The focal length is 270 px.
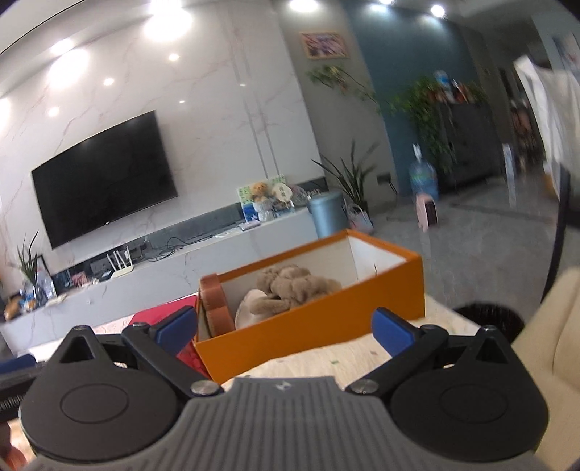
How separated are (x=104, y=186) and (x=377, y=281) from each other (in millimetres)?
2032

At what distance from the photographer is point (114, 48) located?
57.87 inches

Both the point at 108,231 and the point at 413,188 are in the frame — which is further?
the point at 413,188

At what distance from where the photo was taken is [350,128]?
2.224m

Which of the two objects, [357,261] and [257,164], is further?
[257,164]

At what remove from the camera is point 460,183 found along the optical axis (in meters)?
2.362

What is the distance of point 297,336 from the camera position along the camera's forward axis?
284 millimetres

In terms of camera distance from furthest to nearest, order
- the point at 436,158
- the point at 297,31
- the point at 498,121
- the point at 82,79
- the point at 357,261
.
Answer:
the point at 498,121
the point at 436,158
the point at 297,31
the point at 82,79
the point at 357,261

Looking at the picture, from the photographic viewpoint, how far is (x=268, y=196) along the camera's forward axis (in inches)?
80.65

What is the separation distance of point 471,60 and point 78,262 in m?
5.189

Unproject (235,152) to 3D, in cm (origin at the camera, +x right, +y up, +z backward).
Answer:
(-40.1, 70.6, -198.2)

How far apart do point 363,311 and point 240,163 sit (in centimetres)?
190.1

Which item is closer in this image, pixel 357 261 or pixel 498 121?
pixel 357 261

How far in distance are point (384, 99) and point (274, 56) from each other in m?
1.111

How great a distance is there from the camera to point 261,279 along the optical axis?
15.73 inches

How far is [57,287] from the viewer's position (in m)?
1.730

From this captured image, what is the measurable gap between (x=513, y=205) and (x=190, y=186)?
2.611 m

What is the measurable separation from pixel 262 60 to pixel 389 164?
149.6 centimetres

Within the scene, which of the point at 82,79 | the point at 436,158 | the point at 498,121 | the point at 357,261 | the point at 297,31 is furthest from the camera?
the point at 498,121

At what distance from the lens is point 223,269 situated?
1880 millimetres

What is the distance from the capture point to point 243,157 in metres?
2.007

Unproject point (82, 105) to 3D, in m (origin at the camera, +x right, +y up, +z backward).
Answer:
(-1.659, 1.126, -1.509)

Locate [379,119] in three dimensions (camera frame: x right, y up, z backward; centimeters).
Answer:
(87.1, 119.0, -227.8)
